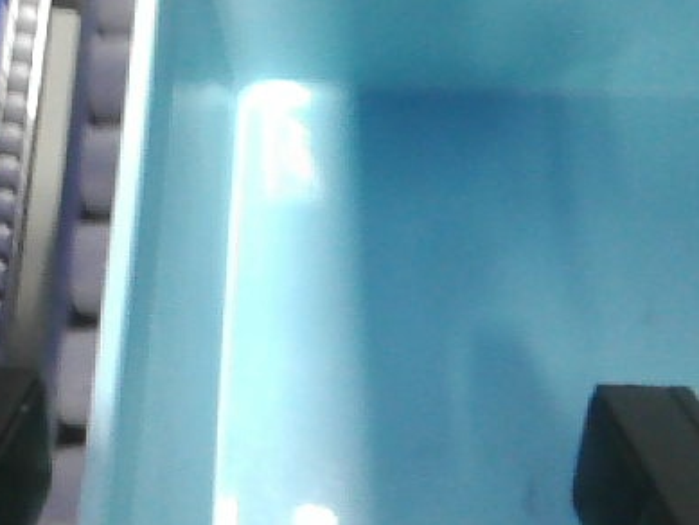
The distance from the camera to point column 363, row 187 is 277 mm.
As the crow flies, point column 496, row 310 to point column 363, row 187 is 55 mm.
From where the picture was taken, point column 70, row 274 is about 274 mm away.
In the real scene, point column 148, row 310 and point column 538, row 308 are separated by 139 mm, point to point.
